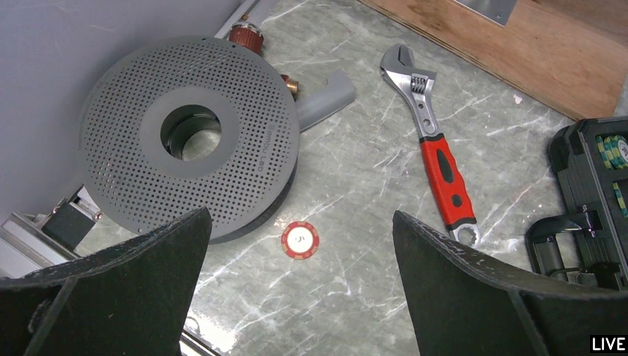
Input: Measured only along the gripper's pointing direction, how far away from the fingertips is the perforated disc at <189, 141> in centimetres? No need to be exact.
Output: 18 cm
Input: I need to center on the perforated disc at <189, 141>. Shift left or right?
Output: Left
